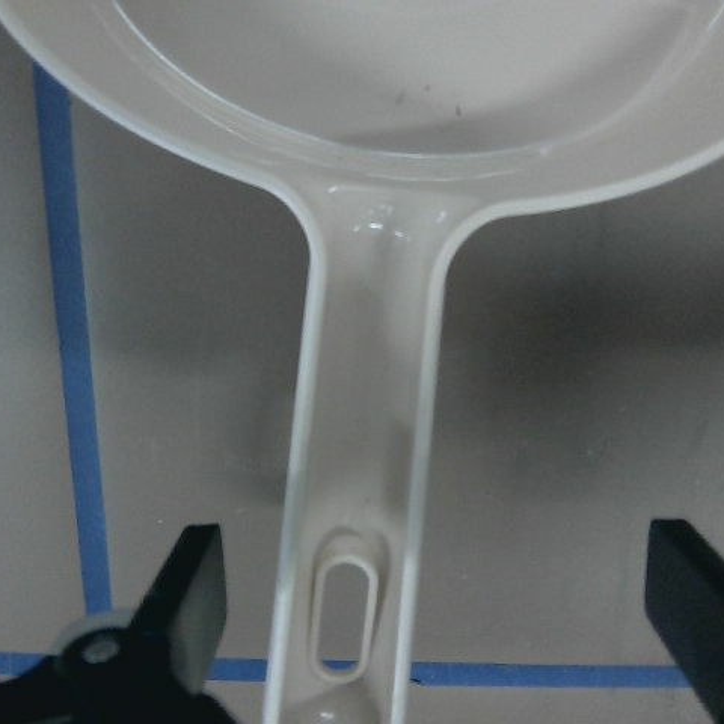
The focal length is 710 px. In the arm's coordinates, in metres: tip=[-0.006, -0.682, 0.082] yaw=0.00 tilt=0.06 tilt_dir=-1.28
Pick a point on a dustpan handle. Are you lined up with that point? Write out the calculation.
Dustpan handle: pixel (349, 498)
Spot straight below the gripper: (431, 507)
Gap right in the picture ≈ -0.019 m
Gap up in the picture ≈ 0.005 m
Picture right, in the arm's axes = (cos(yaw), sin(yaw)) = (cos(0.00), sin(0.00)) = (1.000, 0.000)
Picture up, in the arm's axes = (-sin(yaw), cos(yaw)) = (0.000, 1.000)
Move = gap right × picture right + gap up × picture up = -0.019 × (1.000, 0.000) + 0.005 × (0.000, 1.000) = (-0.019, 0.005) m
Goal = tip + move = (-0.006, -0.682) + (-0.019, 0.005) = (-0.025, -0.677) m
Length of the move = √((-0.019)² + 0.005²) = 0.01965 m
Lined up (within 0.02 m)? 0.01965 < 0.02, so yes
